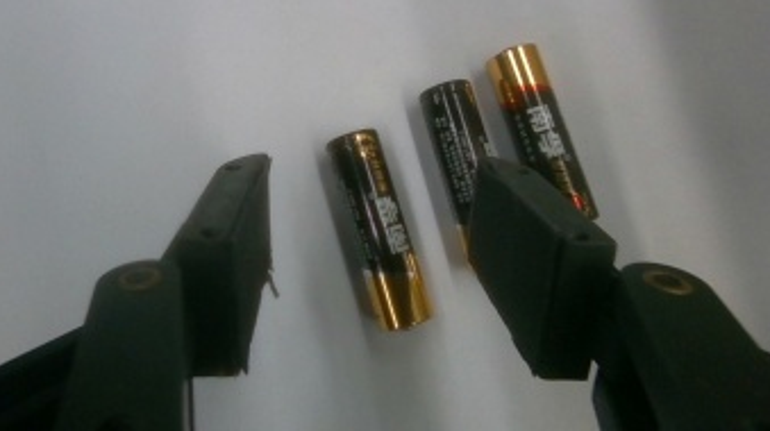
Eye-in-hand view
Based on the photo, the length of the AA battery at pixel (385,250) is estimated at 0.049m.
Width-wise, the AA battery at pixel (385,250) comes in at 0.012m.
